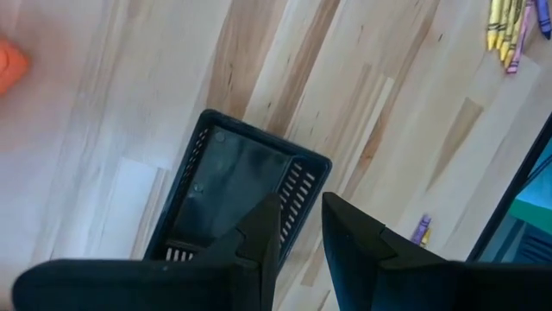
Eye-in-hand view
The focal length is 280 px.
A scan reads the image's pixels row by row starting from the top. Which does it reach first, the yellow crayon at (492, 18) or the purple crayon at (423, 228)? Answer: the yellow crayon
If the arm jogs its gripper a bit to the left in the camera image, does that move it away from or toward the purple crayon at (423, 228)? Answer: away from
